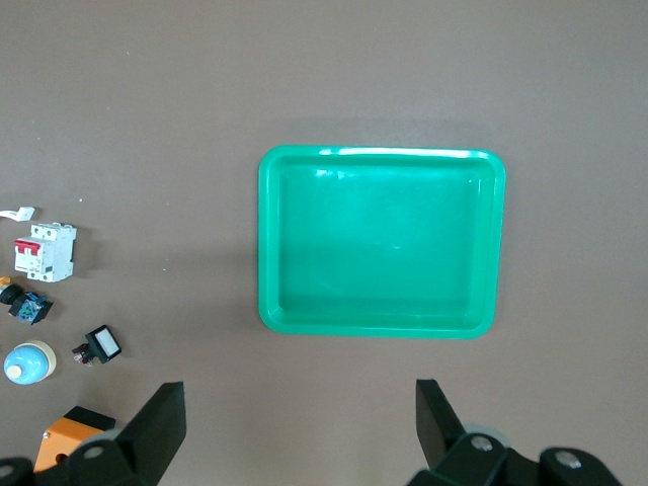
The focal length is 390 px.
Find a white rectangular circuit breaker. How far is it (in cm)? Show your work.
Position in the image: (44, 253)
Edges: (42, 280), (47, 224)
Size in pixels = sqrt((47 - 42)**2 + (280 - 224)**2) = 56 px
True size ~ 8.0 cm
Depth = focal length * true size / size in pixels = 390 * 8.0 / 56 = 55.7 cm
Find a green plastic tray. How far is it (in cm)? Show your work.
Position in the image: (379, 238)
Edges: (259, 239), (499, 244)
Size in pixels = sqrt((499 - 259)**2 + (244 - 239)**2) = 240 px
True size ~ 33.1 cm
Depth = focal length * true size / size in pixels = 390 * 33.1 / 240 = 53.8 cm
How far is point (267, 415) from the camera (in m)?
0.610
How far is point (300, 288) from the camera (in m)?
0.579
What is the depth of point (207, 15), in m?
0.530
